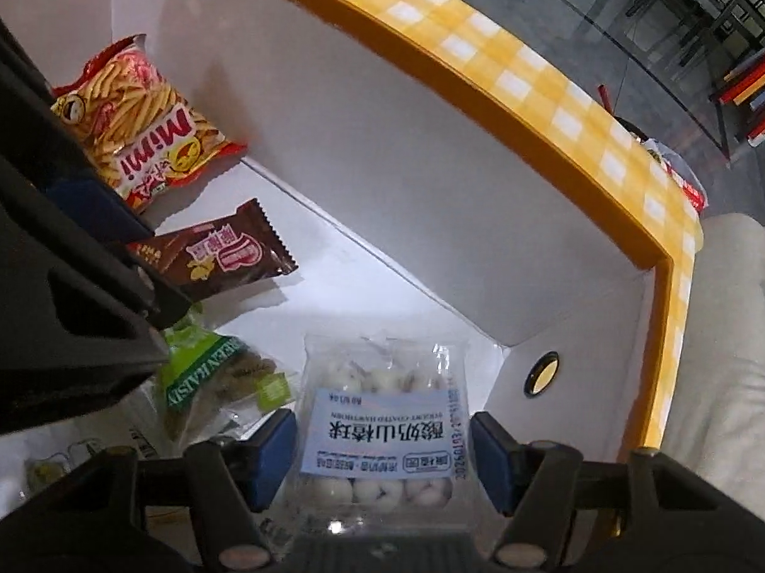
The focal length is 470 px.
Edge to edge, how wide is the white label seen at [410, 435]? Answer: 2.5 centimeters
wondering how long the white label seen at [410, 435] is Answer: 4.5 centimeters
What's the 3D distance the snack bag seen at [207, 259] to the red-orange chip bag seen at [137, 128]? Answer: 7.8 centimeters
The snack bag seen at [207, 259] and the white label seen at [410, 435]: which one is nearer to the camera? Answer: The white label
